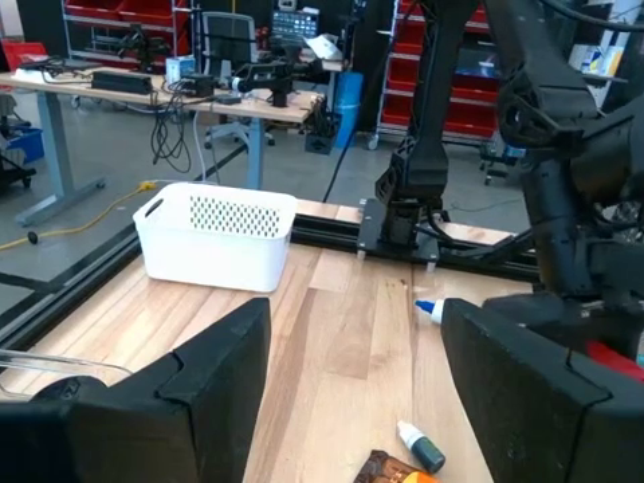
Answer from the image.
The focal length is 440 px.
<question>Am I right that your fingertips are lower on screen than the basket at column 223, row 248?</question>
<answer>Yes.</answer>
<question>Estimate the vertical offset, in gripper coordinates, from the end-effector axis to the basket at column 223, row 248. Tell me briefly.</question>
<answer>Shift 130 mm down.</answer>
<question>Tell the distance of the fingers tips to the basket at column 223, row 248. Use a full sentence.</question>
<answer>The basket at column 223, row 248 is located 441 mm from the end effector's fingertips.</answer>
